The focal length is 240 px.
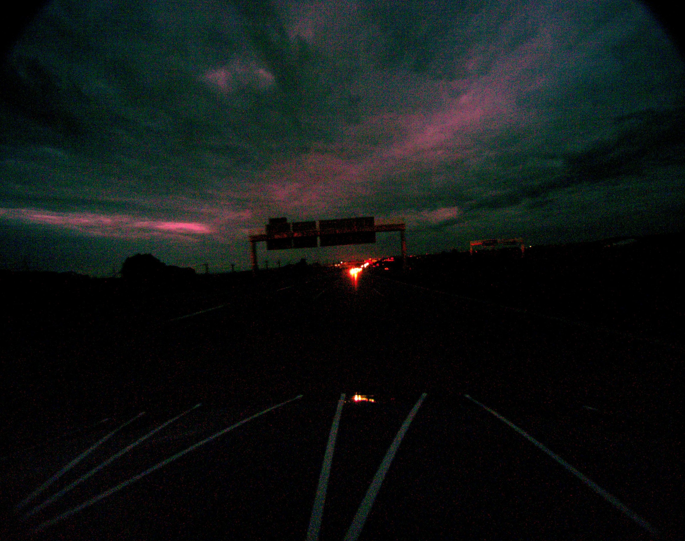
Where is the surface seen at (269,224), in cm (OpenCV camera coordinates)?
(-1234, -800, 3984)

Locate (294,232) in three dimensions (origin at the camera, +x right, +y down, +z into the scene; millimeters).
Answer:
(-7919, -6514, 38356)

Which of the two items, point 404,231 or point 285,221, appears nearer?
point 404,231

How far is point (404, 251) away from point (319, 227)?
45.8ft

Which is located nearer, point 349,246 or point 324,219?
point 324,219

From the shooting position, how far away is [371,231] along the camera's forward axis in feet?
123

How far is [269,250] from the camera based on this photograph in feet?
132

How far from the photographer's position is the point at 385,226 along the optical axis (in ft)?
122

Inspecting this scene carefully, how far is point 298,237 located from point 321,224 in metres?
4.29

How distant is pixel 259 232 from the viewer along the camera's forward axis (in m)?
39.9

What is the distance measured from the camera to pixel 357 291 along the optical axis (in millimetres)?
18135

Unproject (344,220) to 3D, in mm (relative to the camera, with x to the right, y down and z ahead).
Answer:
(93, -7855, 35735)

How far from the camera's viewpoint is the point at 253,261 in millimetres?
39003

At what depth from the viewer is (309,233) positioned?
1504 inches

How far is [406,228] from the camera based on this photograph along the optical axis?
37.2 metres

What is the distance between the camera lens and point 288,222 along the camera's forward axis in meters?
39.6

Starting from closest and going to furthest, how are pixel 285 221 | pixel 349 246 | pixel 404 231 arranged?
pixel 404 231
pixel 285 221
pixel 349 246

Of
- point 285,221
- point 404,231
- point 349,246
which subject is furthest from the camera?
point 349,246

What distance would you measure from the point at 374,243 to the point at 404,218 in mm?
6030

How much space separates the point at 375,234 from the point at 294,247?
13515 millimetres

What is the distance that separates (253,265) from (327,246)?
40.5ft

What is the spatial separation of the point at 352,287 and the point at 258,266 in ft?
76.0

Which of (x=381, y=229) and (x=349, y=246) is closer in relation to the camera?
(x=381, y=229)
